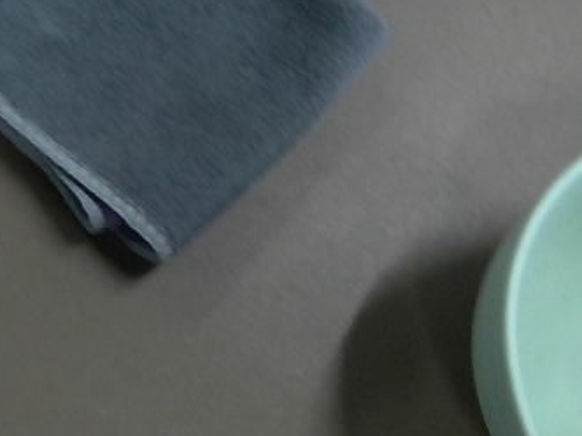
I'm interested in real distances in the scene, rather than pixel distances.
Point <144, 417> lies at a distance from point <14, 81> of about 11 centimetres.
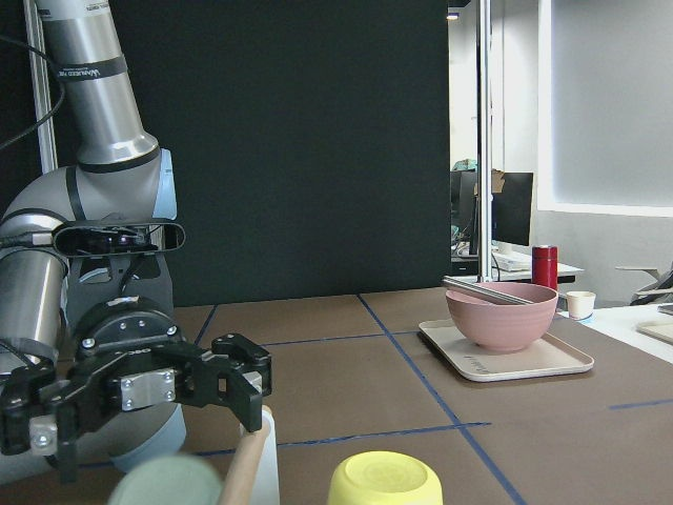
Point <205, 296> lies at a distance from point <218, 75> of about 62 centimetres.
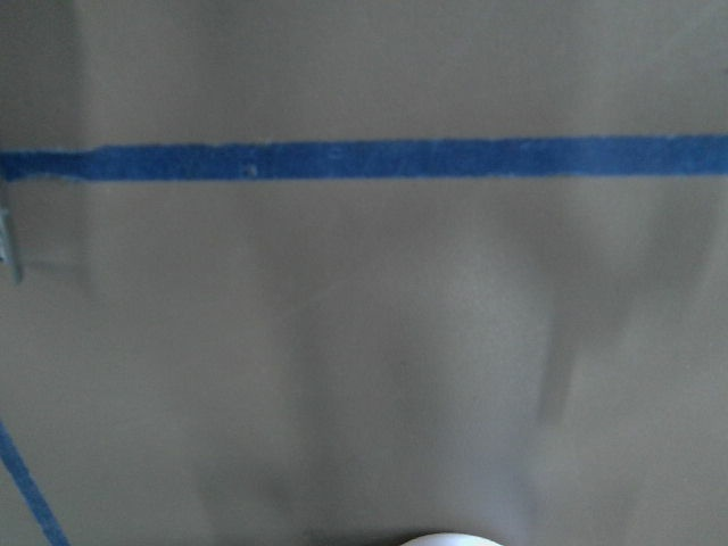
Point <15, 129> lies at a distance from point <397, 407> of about 13 centimetres.
